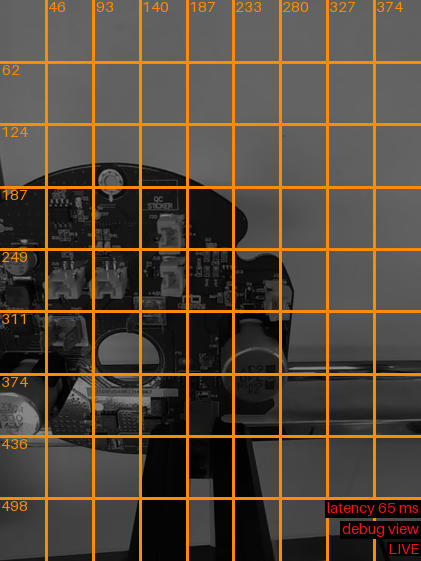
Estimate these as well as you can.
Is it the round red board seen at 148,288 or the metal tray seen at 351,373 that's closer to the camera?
The round red board.
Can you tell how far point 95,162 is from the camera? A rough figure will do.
About 5 inches.
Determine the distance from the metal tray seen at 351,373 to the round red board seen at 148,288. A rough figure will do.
About 5 inches.
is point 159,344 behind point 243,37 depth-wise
Nope.
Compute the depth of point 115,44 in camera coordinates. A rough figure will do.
About 5 inches.
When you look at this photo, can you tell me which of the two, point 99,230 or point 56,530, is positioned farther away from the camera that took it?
Point 56,530.
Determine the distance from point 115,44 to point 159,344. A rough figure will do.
About 4 inches.
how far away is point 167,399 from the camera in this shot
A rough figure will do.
About 4 inches.
